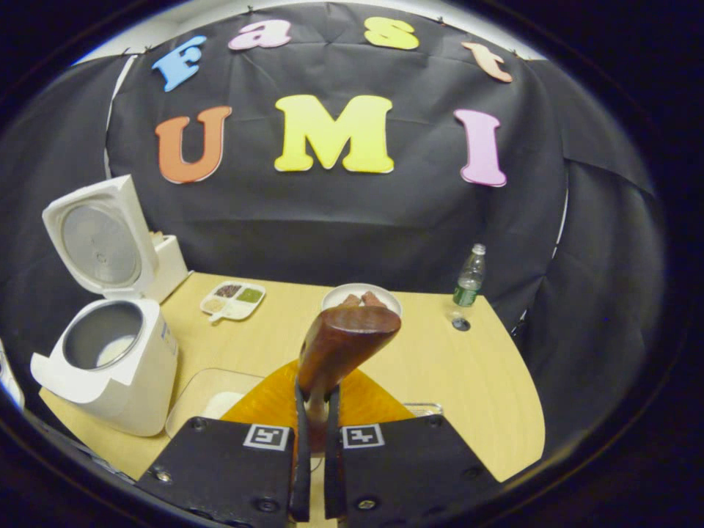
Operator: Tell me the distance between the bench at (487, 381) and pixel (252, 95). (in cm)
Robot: 109.1 cm
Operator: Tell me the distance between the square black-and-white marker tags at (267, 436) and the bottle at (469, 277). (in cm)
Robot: 56.2 cm
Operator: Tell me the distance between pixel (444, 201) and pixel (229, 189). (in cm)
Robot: 68.9 cm
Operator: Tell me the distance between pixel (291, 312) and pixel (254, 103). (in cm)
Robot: 74.5 cm
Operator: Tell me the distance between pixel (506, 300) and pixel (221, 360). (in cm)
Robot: 106.2 cm
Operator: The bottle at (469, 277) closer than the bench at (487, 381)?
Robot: Nope
